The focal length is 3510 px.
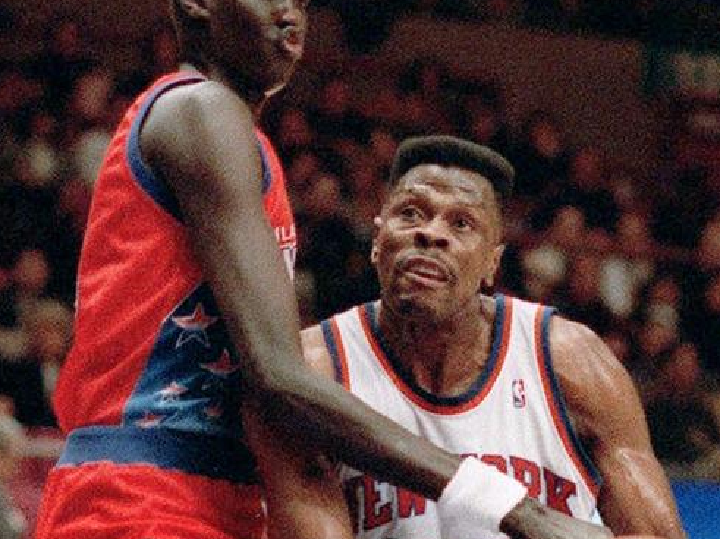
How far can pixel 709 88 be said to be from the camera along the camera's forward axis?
31.0 metres

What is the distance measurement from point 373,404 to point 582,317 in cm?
1356

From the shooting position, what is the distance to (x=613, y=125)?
1202 inches

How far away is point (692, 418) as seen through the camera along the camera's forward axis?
19097mm

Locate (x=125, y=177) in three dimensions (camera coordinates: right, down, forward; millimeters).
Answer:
(-432, -169, 6472)

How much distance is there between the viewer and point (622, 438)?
23.3 feet

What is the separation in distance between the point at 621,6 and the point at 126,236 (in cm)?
2535

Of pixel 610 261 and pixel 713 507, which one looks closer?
pixel 713 507

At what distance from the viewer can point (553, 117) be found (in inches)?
1165

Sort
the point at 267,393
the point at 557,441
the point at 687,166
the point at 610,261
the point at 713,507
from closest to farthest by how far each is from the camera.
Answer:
the point at 267,393 → the point at 557,441 → the point at 713,507 → the point at 610,261 → the point at 687,166

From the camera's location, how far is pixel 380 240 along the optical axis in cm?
734

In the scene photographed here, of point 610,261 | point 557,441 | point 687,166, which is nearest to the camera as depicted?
point 557,441

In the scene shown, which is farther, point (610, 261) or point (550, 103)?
point (550, 103)

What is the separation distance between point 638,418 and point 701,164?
21.9 meters

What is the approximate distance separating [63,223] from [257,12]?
12.8 m

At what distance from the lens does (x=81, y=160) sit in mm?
21106

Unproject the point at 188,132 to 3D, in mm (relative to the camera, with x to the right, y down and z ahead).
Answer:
(-303, -243, 6215)

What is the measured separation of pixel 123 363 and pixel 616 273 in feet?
54.5

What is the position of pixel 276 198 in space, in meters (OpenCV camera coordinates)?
(-0.15, -0.13, 6.51)

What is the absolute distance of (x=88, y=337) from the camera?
6420 millimetres

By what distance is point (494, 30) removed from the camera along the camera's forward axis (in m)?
29.9

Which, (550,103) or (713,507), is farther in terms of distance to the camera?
(550,103)

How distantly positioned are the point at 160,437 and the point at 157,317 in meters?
0.22
